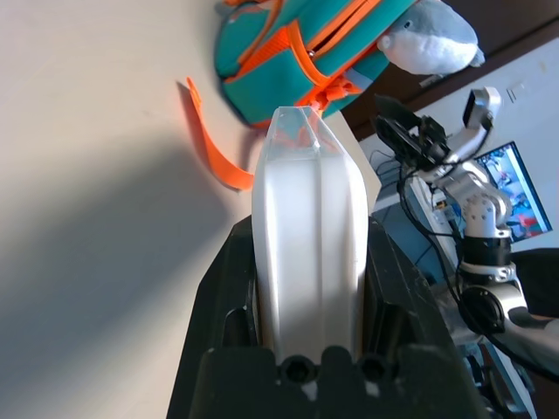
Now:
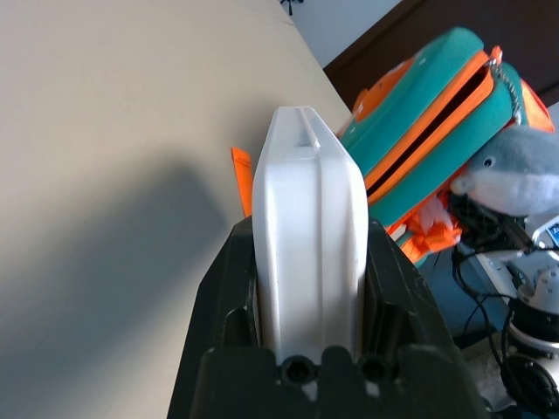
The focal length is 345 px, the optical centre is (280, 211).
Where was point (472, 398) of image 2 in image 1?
on the gripper
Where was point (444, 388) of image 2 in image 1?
on the gripper
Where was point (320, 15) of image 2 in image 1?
out of view
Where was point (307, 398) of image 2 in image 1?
on the gripper
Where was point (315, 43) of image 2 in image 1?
out of view
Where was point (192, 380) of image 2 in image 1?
on the gripper
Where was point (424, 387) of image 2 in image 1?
on the gripper
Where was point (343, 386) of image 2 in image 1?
on the gripper
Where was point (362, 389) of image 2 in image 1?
on the gripper
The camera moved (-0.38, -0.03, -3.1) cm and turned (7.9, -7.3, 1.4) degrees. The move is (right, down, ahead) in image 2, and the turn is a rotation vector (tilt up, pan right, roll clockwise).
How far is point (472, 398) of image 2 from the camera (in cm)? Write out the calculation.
Match in image 1: it moves with the camera, so can't triangulate
Depth ≈ 5.6 cm
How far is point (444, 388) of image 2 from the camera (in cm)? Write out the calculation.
Match in image 1: it moves with the camera, so can't triangulate
Depth ≈ 5.7 cm
